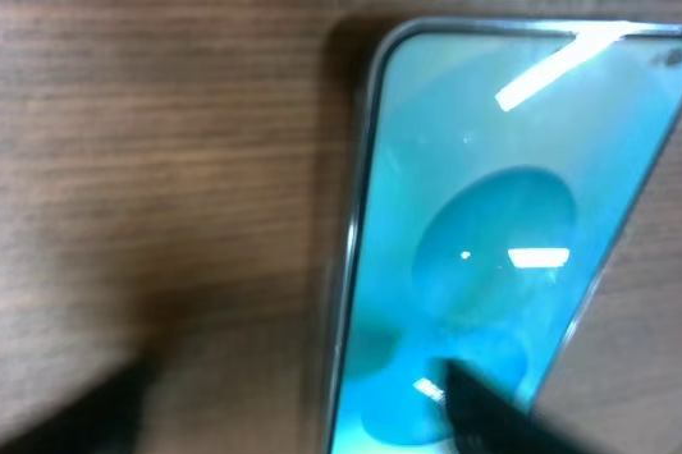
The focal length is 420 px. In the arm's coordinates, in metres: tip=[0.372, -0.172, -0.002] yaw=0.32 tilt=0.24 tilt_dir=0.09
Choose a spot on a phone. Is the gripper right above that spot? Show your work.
Phone: pixel (522, 109)
Where the gripper would land: (285, 340)
Error right in the picture ≈ 0.046 m
Error up in the picture ≈ 0.059 m
Picture right, in the arm's axes = (cos(yaw), sin(yaw)) = (cos(0.32), sin(0.32)) = (0.949, 0.315)
Picture up, in the arm's axes = (-sin(yaw), cos(yaw)) = (-0.315, 0.949)
Move = error right · picture right + error up · picture up = 0.046 · (0.949, 0.315) + 0.059 · (-0.315, 0.949) = (0.025, 0.070) m
Goal = tip + move = (0.372, -0.172) + (0.025, 0.070) = (0.397, -0.102) m
Distance to move = √(0.025² + 0.070²) = 0.074 m
Lined up (within 0.02 m)? 0.074 ≥ 0.02, so no
